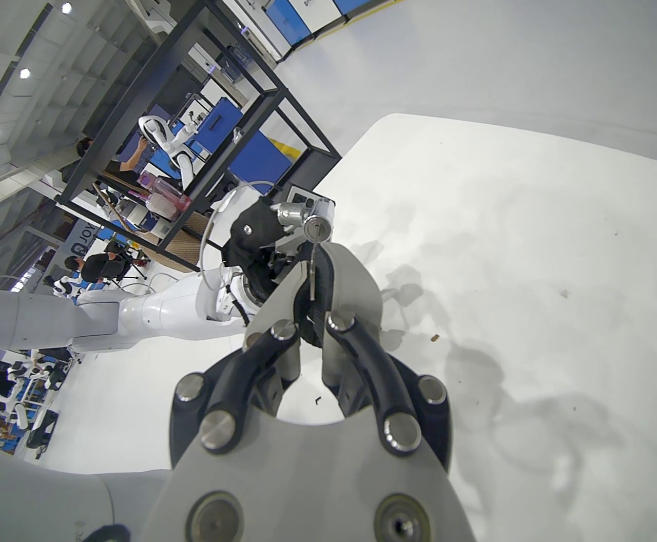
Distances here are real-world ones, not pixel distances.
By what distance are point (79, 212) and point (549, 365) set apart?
1149mm

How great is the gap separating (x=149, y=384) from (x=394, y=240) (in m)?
2.669

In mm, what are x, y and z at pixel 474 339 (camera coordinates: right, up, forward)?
(172, -86, 265)

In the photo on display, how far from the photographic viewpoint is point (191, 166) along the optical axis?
2.927 meters

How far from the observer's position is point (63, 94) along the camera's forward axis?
4.467 meters

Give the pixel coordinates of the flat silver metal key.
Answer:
[311,280]

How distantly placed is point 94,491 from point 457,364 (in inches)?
18.74

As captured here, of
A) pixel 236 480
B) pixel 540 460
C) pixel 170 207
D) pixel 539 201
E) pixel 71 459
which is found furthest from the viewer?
pixel 71 459

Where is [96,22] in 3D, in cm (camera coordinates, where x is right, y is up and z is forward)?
(-441.7, 474.4, 415.3)

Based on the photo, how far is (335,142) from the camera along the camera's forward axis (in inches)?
90.21

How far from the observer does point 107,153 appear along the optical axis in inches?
33.56

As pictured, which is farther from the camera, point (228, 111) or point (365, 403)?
point (228, 111)

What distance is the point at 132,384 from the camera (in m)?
2.363

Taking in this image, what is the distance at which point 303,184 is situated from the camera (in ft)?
4.042

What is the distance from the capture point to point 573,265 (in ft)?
0.774

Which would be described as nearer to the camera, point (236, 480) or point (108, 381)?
point (236, 480)

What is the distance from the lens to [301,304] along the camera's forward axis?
0.115 meters

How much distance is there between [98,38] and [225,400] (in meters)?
7.737

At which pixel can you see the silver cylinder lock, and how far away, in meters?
[315,229], 0.161 meters
